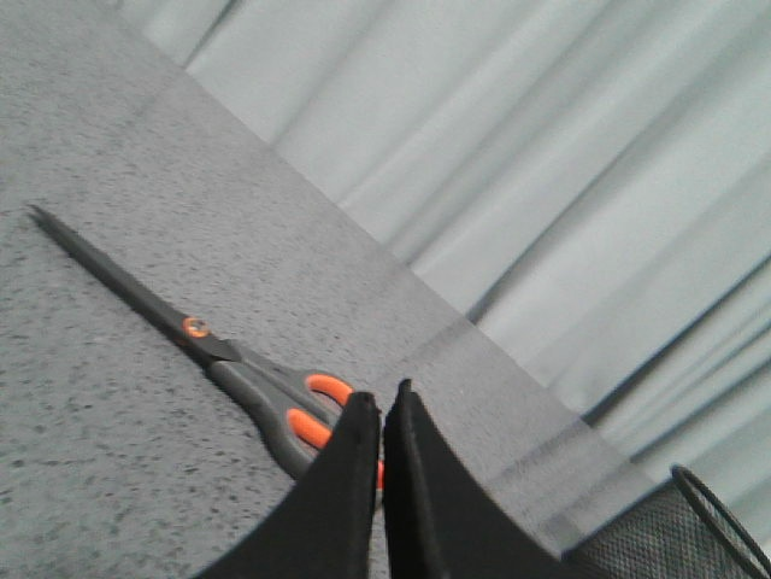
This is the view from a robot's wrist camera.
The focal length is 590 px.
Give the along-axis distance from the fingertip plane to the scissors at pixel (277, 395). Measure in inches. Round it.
5 in ahead.

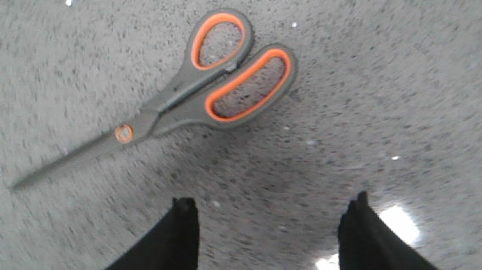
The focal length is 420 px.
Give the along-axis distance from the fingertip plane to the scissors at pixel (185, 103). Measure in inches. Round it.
6 in ahead.

